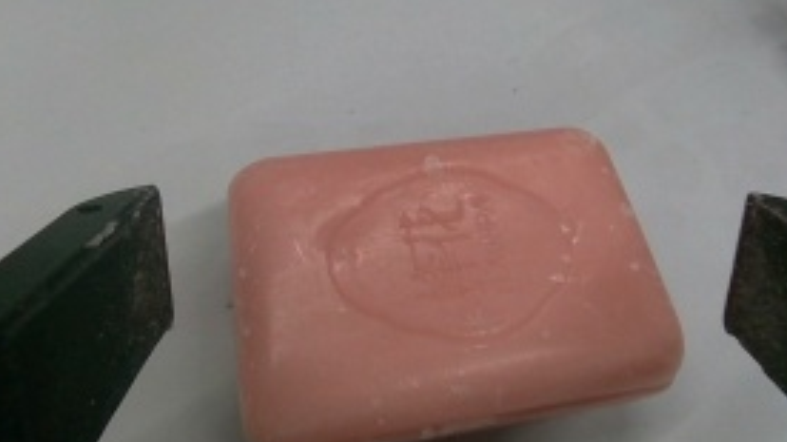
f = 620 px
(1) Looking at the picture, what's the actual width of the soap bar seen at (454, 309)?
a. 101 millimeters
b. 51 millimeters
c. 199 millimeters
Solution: b
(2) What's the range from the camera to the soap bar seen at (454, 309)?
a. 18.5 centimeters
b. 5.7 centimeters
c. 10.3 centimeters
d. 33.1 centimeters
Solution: c
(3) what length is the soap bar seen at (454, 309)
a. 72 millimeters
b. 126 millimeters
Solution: a
